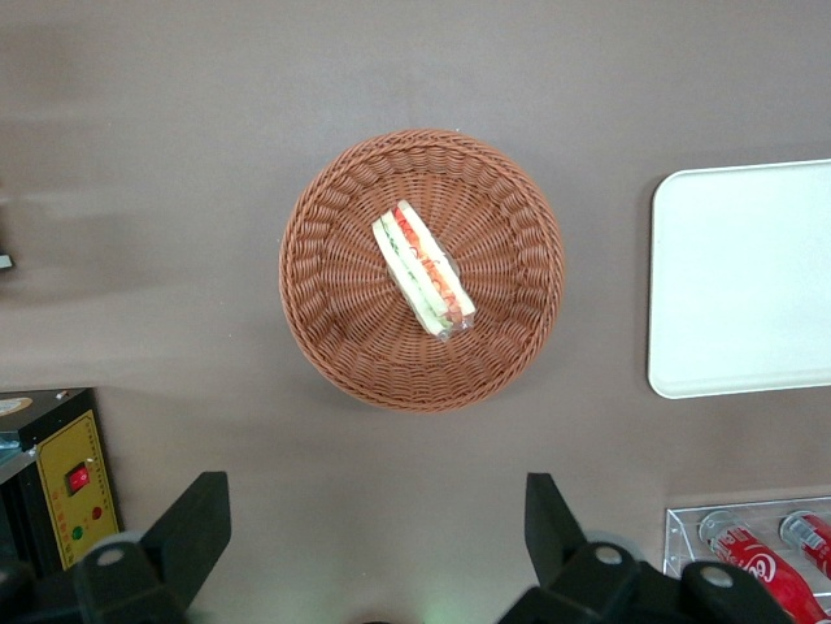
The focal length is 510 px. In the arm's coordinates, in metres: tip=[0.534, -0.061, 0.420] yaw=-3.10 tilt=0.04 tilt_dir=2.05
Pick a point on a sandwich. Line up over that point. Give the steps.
Sandwich: pixel (425, 269)
Where the gripper would land: (400, 293)
Gap right in the image ~ 0.025 m
Gap up in the image ~ 0.035 m
Image right, in the arm's axes = (cos(yaw), sin(yaw)) = (cos(-3.10), sin(-3.10)) = (-0.999, -0.042)
Image up, in the arm's axes = (-sin(yaw), cos(yaw)) = (0.042, -0.999)
Move = gap right * image right + gap up * image up = 0.025 * (-0.999, -0.042) + 0.035 * (0.042, -0.999) = (-0.024, -0.036) m
Target = tip + move = (0.534, -0.061) + (-0.024, -0.036) = (0.510, -0.097) m
Length of the move = sqrt((-0.024)**2 + (-0.036)**2) = 0.043 m
Lined up before the move (within 0.02 m)? 0.043 >= 0.02, so no
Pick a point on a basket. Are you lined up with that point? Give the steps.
Basket: pixel (326, 313)
Where the gripper would land: (400, 293)
Gap right in the image ~ -0.082 m
Gap up in the image ~ -0.023 m
Image right, in the arm's axes = (cos(yaw), sin(yaw)) = (cos(-3.10), sin(-3.10)) = (-0.999, -0.042)
Image up, in the arm's axes = (-sin(yaw), cos(yaw)) = (0.042, -0.999)
Move = gap right * image right + gap up * image up = -0.082 * (-0.999, -0.042) + (-0.023) * (0.042, -0.999) = (0.081, 0.026) m
Target = tip + move = (0.534, -0.061) + (0.081, 0.026) = (0.615, -0.035) m
Length of the move = sqrt(0.081**2 + 0.026**2) = 0.085 m
Lined up (within 0.02 m)? 0.085 >= 0.02, so no
